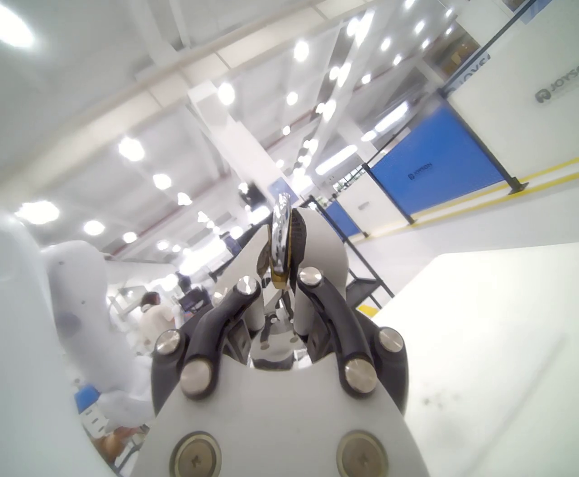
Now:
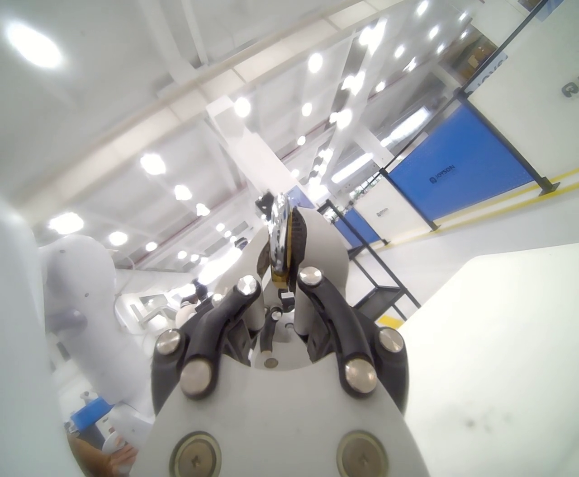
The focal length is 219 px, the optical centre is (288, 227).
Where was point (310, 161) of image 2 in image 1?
[294, 152]
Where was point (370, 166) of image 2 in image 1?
[354, 159]
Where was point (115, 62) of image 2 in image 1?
[91, 42]
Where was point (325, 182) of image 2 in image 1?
[310, 173]
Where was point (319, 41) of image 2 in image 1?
[306, 30]
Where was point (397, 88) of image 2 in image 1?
[382, 82]
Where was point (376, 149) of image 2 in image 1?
[359, 142]
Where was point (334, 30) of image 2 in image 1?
[322, 19]
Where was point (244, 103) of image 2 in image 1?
[228, 90]
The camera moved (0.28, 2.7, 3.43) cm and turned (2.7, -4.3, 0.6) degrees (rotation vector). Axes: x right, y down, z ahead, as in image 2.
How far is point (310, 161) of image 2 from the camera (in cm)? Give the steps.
Same point in image 1: (294, 152)
Lens distortion: small
Without the rotation = (294, 152) rotated by (-2.7, 4.3, -0.6) degrees = (310, 163)
Disparity in y = 163 - 161 = 2 px, too small to triangulate
Estimated depth ≈ 626.6 cm
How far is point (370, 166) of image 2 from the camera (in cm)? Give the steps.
Same point in image 1: (354, 159)
Lens distortion: small
Without the rotation = (354, 159) rotated by (-2.7, 4.3, -0.6) degrees = (371, 168)
Disparity in y = 168 - 166 = 2 px, too small to triangulate
Estimated depth ≈ 577.0 cm
